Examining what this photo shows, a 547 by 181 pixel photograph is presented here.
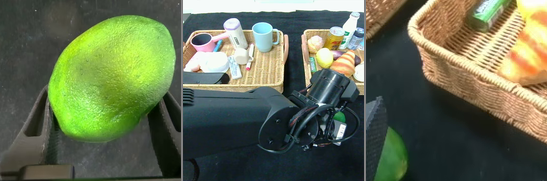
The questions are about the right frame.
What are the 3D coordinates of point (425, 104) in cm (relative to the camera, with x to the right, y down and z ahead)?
(-3.4, 1.6, 35.2)

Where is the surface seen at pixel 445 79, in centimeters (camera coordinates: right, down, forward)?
(-1.1, -1.1, 34.4)

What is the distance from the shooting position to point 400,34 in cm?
41.6

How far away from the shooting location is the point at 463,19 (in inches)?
15.56

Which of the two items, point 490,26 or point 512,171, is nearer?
point 512,171

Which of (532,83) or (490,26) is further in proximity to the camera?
(490,26)

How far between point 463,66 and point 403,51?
13.1 centimetres

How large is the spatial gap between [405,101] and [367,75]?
6.2 cm

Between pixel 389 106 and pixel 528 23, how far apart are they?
173 millimetres

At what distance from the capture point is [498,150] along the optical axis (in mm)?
311

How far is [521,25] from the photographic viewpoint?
39.5 cm

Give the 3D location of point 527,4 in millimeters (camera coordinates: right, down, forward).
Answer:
(80, -96, 360)

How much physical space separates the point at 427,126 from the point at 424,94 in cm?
4.1

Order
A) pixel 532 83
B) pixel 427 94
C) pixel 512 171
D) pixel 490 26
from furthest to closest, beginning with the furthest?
pixel 490 26 → pixel 427 94 → pixel 532 83 → pixel 512 171

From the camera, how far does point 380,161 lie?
25.9 cm

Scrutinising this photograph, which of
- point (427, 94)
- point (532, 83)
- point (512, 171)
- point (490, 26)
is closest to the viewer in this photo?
point (512, 171)

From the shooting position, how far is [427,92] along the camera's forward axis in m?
0.360

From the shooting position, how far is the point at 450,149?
12.51 inches

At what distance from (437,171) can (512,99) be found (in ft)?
0.338

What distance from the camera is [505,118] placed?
0.324 m

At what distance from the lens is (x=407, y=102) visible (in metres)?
0.356

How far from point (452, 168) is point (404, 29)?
202 millimetres

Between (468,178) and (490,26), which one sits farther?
(490,26)
